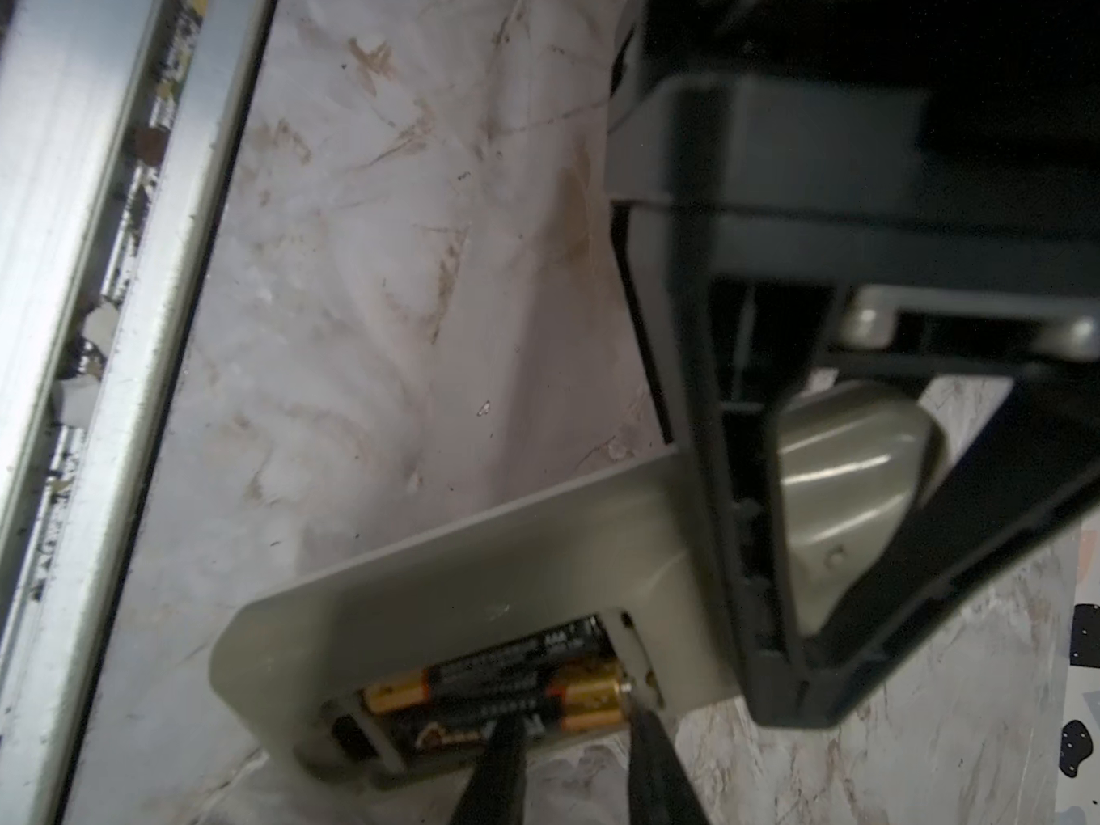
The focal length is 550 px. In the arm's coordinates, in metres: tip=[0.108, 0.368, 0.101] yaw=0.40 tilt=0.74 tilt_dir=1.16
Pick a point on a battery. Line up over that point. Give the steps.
Battery: pixel (507, 667)
Going straight down, the gripper lands at: (572, 742)
Gap right in the image ≈ -0.010 m
Gap up in the image ≈ 0.013 m
Image right, in the arm's axes = (cos(yaw), sin(yaw)) = (cos(0.40), sin(0.40)) = (0.921, 0.389)
Image up, in the arm's axes = (-sin(yaw), cos(yaw)) = (-0.389, 0.921)
Move = gap right * image right + gap up * image up = -0.010 * (0.921, 0.389) + 0.013 * (-0.389, 0.921) = (-0.014, 0.008) m
Target = tip + move = (0.108, 0.368) + (-0.014, 0.008) = (0.094, 0.376) m
Length of the move = sqrt((-0.014)^2 + 0.008^2) = 0.016 m
Already lined up (within 0.02 m)? 0.016 < 0.02, so yes
